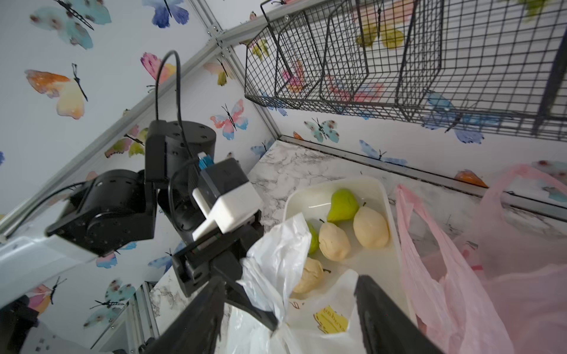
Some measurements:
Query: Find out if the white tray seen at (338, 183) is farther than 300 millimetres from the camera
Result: yep
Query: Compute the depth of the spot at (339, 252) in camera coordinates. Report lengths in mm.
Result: 416 millimetres
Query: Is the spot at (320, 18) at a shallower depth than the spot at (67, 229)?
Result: nope
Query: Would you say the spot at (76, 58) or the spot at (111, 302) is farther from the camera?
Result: the spot at (111, 302)
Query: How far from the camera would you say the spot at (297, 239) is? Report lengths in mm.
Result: 176 millimetres
